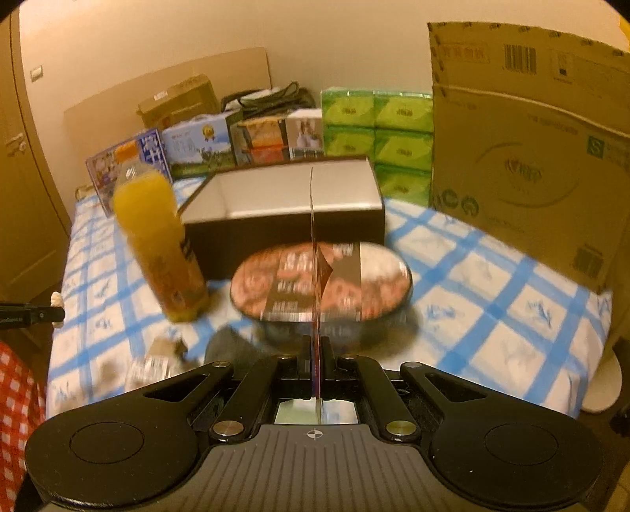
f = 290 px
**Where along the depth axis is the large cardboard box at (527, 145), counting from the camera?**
From the viewpoint of this photo, the large cardboard box at (527, 145) is 34.6 cm away.

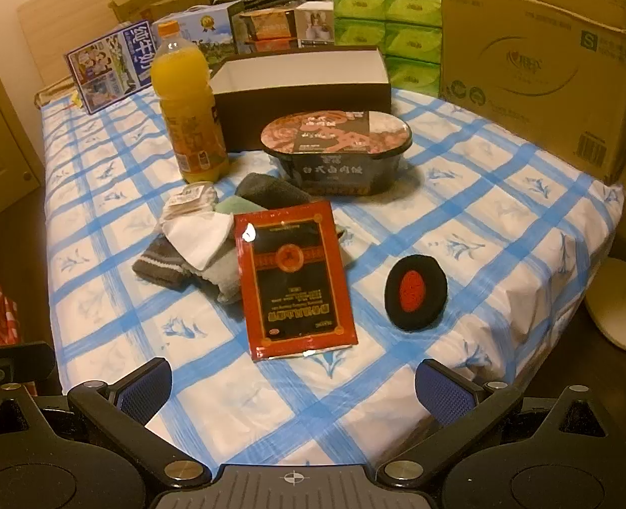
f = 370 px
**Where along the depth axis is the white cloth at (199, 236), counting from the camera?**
From the viewpoint of this photo, the white cloth at (199, 236) is 40.8 cm away.

